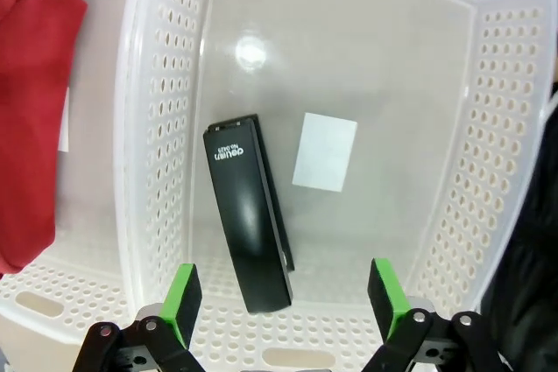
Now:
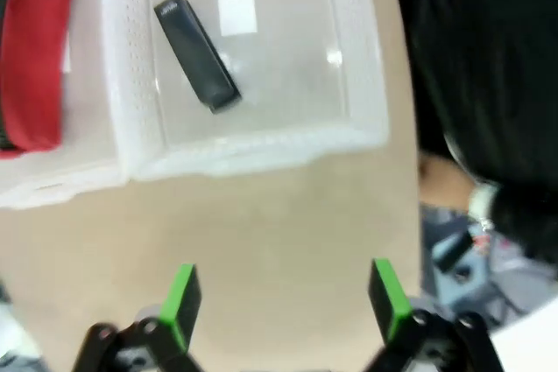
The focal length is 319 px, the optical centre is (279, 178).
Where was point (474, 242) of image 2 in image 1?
hidden
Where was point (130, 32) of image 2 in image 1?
[161, 176]
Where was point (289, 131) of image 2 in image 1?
[335, 305]
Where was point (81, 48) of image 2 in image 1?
[85, 126]
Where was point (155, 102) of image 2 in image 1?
[183, 241]
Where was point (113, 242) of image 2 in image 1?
hidden
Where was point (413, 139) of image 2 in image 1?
hidden
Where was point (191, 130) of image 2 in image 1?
[222, 279]
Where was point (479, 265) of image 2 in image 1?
hidden
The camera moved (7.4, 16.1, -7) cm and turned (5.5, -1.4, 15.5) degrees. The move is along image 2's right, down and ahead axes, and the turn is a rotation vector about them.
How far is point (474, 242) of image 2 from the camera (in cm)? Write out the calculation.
Match in image 1: hidden, so can't triangulate
Depth by eye ~ 89.4 cm
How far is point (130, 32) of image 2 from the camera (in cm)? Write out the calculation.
Match in image 1: (161, 176)
Lens distortion: too large to triangulate
Depth by eye ~ 24.0 cm
